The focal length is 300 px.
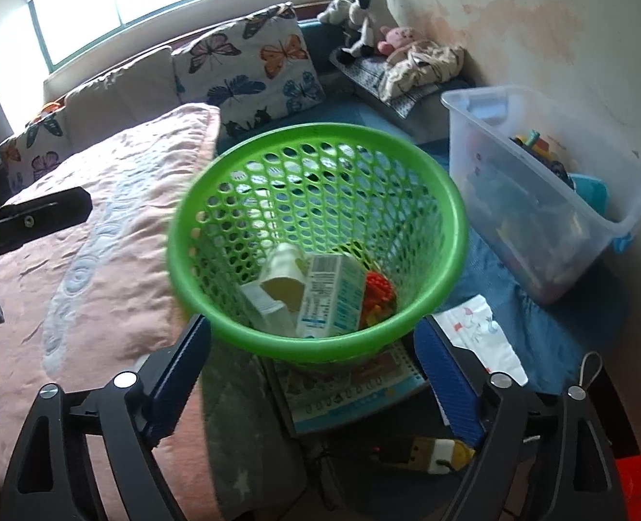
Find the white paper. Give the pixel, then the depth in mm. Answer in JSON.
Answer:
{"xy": [479, 327], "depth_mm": 454}

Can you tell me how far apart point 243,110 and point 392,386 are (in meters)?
1.089

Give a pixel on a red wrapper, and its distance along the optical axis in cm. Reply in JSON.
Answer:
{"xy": [378, 291], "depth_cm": 38.4}

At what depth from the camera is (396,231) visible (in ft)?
1.212

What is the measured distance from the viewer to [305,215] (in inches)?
16.73

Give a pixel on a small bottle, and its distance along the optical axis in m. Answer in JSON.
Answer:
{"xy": [284, 277], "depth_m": 0.347}

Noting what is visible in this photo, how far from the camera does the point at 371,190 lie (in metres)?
0.364

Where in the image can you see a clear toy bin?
[547,198]

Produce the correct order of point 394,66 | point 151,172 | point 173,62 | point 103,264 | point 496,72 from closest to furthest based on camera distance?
point 103,264, point 151,172, point 496,72, point 394,66, point 173,62

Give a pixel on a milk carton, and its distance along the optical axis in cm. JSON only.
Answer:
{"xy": [330, 293], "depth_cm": 30.6}

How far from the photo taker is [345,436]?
388 mm

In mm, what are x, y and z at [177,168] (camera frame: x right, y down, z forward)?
(-190, -120, 349)

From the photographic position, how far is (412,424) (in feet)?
1.234

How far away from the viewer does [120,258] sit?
254 mm

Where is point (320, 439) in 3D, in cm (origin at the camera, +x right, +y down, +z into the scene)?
(0.1, 27.4, 39.8)

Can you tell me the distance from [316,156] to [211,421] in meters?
0.308

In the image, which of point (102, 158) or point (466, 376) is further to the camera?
point (102, 158)

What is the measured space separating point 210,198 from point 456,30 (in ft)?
3.125

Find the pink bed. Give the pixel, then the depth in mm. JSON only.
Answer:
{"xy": [108, 236], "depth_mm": 283}

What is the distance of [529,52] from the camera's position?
0.476 m

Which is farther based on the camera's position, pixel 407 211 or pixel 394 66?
pixel 394 66

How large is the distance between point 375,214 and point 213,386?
28.8cm

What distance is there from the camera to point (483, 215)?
54.8 cm
